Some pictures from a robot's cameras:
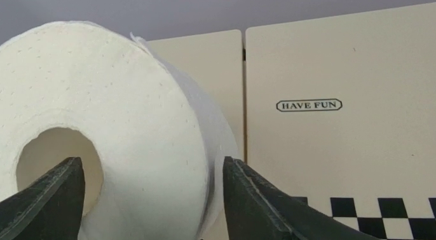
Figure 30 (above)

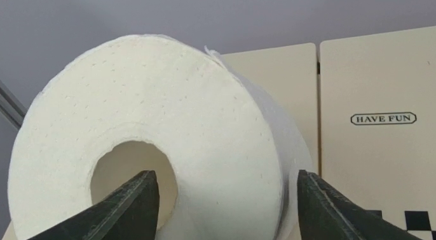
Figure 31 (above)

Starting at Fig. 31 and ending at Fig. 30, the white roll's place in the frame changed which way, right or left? left
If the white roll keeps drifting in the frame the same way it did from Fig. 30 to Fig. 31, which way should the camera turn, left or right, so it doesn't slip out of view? right
